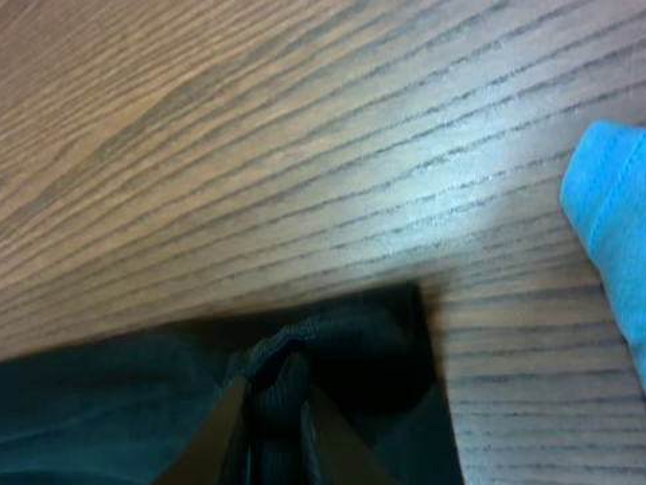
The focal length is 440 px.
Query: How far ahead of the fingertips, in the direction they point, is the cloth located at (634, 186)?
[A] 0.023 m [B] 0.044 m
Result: B
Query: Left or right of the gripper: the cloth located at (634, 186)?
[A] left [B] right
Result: B
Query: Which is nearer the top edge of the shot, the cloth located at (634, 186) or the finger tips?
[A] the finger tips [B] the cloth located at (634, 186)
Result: B
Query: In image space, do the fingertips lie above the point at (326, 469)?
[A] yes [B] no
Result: A
